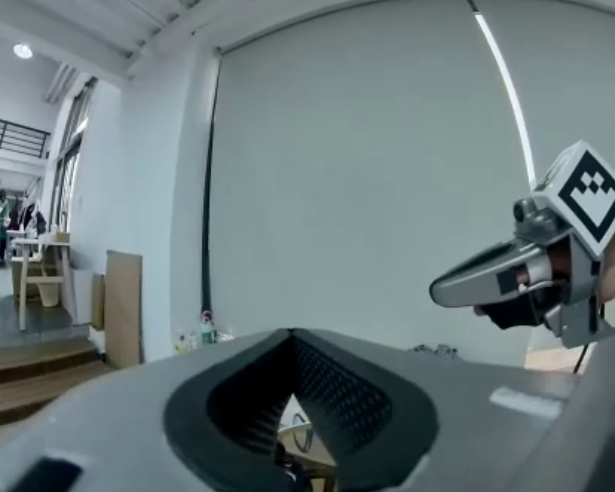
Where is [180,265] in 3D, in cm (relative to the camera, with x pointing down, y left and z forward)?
(12.4, 73.5, 119.0)

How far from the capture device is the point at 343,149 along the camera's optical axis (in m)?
1.001

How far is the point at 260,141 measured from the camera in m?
1.173

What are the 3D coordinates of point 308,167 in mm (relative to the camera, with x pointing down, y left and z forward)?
(-392, -8, 1075)

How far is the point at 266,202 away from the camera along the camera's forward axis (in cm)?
117.3

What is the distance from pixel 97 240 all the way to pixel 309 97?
6.950 feet

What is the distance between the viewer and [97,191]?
61.67 inches

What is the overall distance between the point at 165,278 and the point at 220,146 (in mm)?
888

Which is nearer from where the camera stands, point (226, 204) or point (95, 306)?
point (226, 204)

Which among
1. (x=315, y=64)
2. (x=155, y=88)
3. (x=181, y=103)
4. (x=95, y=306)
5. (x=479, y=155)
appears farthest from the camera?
(x=95, y=306)

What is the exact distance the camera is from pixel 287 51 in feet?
3.532

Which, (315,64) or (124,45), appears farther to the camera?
(124,45)

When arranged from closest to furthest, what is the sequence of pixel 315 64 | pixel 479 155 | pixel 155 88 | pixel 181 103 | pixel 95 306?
pixel 479 155 < pixel 315 64 < pixel 181 103 < pixel 155 88 < pixel 95 306

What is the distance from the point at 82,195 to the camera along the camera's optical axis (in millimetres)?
1748

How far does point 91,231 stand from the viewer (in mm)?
1599

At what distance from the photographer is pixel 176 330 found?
114.4 cm

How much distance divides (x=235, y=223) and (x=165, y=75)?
130.9 centimetres

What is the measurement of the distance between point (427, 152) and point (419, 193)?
186 millimetres

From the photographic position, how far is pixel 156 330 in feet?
3.897

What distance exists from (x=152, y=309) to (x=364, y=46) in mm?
1957

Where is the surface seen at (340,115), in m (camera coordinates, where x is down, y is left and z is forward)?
(-0.637, -0.174, 0.994)

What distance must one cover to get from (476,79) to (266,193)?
1.187 m

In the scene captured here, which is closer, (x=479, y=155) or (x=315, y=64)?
(x=479, y=155)
